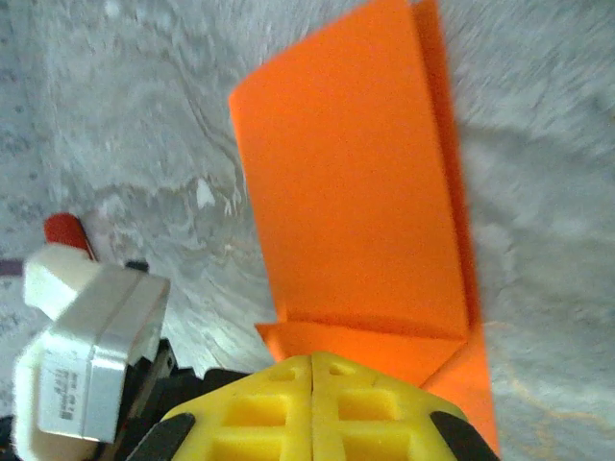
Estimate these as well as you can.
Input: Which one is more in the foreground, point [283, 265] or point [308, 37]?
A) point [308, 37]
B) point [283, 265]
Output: A)
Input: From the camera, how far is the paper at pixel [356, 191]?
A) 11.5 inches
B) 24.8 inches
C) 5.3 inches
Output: C)
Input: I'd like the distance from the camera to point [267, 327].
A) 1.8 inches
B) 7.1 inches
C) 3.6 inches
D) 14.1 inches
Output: B)
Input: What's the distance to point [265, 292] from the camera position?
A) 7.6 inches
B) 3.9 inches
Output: A)
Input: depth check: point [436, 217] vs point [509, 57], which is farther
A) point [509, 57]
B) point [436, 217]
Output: B)
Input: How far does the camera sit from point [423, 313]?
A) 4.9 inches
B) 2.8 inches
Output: A)
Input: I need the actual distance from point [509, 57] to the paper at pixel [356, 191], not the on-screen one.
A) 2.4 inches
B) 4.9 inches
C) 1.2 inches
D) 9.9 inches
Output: A)
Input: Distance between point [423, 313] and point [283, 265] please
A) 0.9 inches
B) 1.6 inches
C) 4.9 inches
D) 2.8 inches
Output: D)
